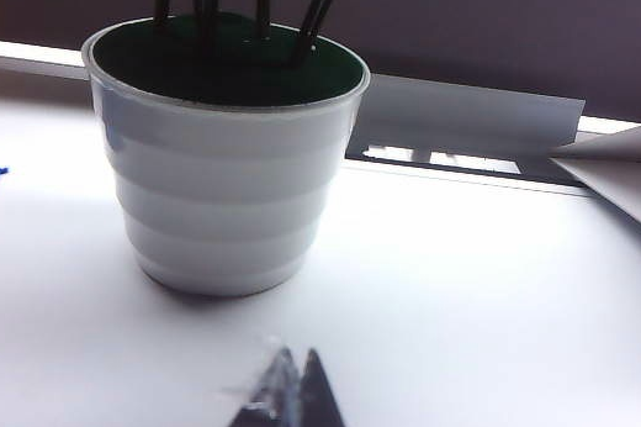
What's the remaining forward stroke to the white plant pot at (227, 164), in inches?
7.0in.
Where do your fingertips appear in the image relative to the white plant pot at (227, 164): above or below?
Below.
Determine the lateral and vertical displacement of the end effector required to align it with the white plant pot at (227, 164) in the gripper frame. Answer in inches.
2.2in left, 2.6in down.
